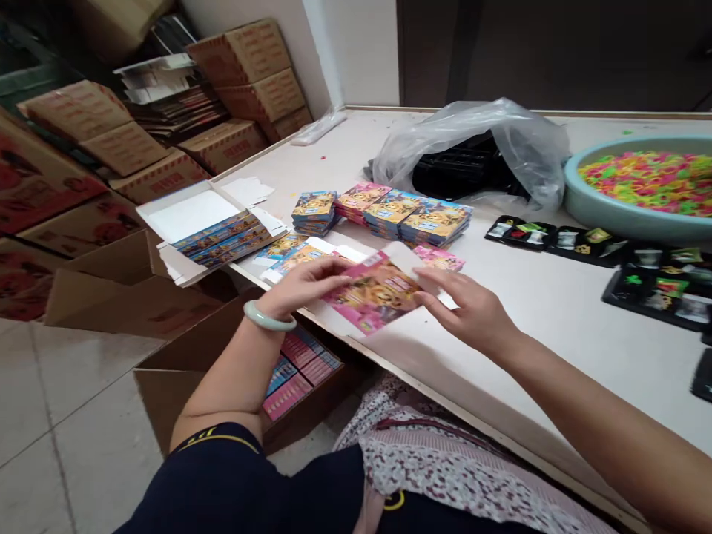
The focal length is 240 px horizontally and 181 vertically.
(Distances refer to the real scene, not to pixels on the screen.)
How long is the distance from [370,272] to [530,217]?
0.477 m

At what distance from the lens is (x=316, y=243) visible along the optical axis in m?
0.583

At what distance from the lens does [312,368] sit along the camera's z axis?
98.4 centimetres

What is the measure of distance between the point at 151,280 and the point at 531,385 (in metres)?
1.431

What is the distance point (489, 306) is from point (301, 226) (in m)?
0.544

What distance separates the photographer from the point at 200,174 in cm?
122.4

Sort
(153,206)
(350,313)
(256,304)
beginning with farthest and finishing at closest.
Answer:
(153,206) → (350,313) → (256,304)

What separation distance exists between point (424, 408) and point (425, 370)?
10.5 cm

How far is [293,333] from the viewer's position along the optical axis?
3.626 feet

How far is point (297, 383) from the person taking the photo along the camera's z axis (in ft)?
3.162

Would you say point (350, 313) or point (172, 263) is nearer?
point (350, 313)

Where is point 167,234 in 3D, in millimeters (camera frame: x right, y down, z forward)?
(-486, -110, 590)

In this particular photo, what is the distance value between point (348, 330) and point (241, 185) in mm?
892

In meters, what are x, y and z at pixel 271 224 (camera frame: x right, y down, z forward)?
(-0.253, -0.168, 0.691)

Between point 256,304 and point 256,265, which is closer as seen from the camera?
point 256,304

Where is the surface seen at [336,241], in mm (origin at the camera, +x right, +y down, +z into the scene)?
(-50, -86, 604)

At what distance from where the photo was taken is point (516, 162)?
47.6 cm

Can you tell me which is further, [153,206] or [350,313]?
[153,206]

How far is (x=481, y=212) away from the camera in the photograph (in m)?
0.605

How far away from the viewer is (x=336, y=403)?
1.020 metres

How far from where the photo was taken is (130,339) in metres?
1.549

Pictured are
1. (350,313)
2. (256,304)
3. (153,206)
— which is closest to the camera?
(256,304)

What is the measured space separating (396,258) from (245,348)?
236 millimetres
